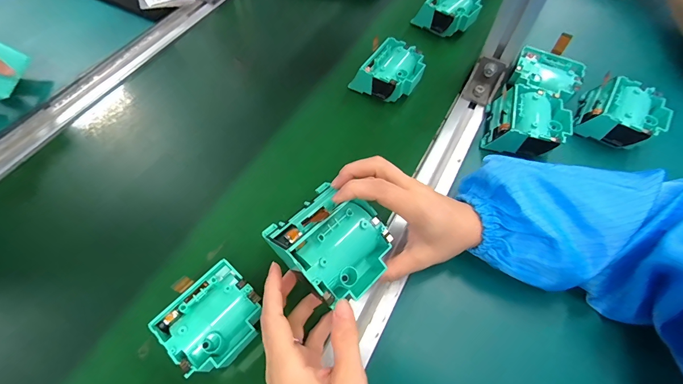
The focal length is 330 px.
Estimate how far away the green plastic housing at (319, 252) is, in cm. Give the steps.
Edge pixels: (304, 202), (374, 283)
Real size ≈ 8.1 cm
Size in the image = sqrt((374 - 304)^2 + (283 - 202)^2) = 107 px
Distance = focal length * real size / size in the image = 330 * 8.1 / 107 = 25.0 cm
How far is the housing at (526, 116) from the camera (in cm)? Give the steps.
Edge pixels: (485, 120), (573, 120)
Real size ≈ 10.1 cm
Size in the image = 573 - 485 = 88 px
Distance = focal length * real size / size in the image = 330 * 10.1 / 88 = 37.9 cm
